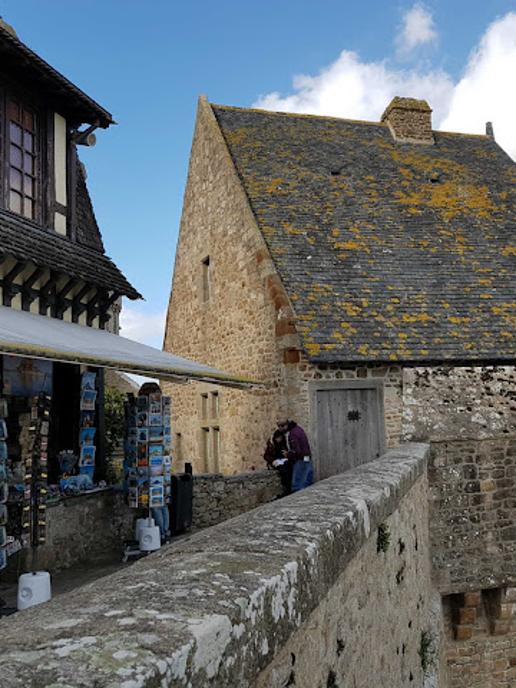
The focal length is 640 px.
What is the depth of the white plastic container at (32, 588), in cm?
525.8
